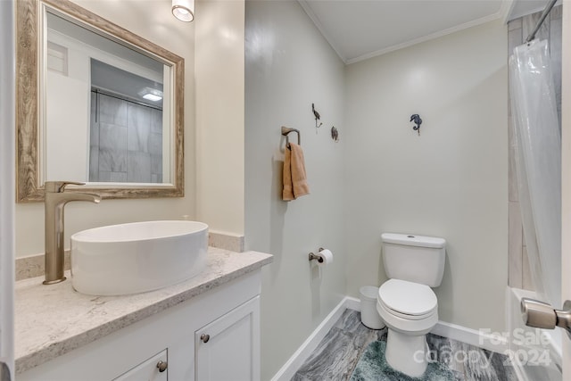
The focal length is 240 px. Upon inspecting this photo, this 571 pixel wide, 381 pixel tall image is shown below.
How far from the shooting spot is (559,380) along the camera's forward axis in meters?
1.04

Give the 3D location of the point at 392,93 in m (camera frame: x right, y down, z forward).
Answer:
(0.94, -0.86, 2.07)

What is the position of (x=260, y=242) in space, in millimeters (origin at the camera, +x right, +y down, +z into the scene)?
(-136, 276, 1257)

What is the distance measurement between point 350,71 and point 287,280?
6.57ft

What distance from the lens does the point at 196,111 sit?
135 centimetres

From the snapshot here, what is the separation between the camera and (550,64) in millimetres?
1319

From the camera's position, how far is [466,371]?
151 cm

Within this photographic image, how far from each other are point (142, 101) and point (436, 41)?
7.22ft

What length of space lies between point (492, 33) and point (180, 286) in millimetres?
2533

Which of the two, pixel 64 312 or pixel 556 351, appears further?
pixel 556 351

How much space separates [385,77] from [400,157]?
0.74 meters

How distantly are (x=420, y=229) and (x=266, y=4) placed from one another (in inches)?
76.2

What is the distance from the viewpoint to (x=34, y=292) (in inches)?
28.6

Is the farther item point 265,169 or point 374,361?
point 374,361

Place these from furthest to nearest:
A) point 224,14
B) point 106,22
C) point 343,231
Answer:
point 343,231
point 224,14
point 106,22

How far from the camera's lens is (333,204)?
81.4 inches

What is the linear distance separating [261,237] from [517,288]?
1783 mm

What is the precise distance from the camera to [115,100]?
1043mm

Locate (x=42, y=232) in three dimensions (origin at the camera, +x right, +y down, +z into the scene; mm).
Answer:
(-876, 151, 848)

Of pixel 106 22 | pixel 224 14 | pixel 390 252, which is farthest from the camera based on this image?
pixel 390 252

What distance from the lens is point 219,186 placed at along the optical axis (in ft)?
4.14

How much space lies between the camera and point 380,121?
6.98ft

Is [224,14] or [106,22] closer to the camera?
[106,22]
